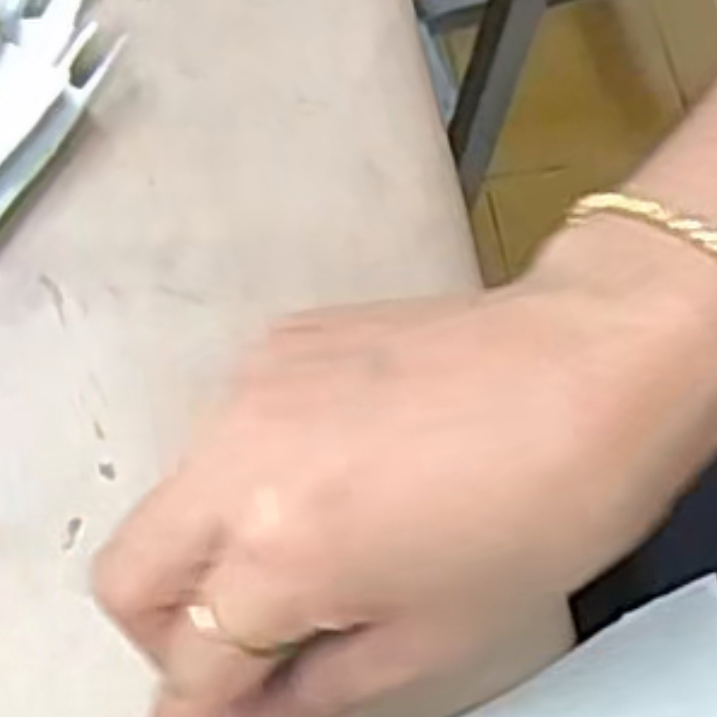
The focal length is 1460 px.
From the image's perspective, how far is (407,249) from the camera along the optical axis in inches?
15.42

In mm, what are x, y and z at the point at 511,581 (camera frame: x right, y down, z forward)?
(28, 42, 277)

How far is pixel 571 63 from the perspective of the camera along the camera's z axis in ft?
4.477

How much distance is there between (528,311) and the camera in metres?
0.287

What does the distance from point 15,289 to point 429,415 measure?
14.7cm

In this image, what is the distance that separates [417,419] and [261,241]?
0.126 metres

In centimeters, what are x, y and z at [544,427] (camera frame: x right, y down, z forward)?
(3.4, 1.3, 27.3)

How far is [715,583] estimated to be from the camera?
357mm

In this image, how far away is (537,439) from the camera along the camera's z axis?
0.892 feet

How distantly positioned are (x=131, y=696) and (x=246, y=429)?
9.3cm

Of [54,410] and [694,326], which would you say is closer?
[694,326]

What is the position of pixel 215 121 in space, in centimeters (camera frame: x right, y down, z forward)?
(-4.0, -6.6, 40.2)

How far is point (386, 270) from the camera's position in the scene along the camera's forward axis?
0.389m

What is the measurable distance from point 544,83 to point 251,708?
1152mm

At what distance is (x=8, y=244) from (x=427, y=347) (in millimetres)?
143

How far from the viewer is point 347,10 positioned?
421 millimetres

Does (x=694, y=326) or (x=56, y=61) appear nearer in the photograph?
(x=694, y=326)

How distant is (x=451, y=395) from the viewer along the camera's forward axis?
27.6 cm

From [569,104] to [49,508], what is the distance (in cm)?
110.9

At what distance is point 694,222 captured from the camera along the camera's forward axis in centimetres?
29.3

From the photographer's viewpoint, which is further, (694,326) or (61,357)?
(61,357)
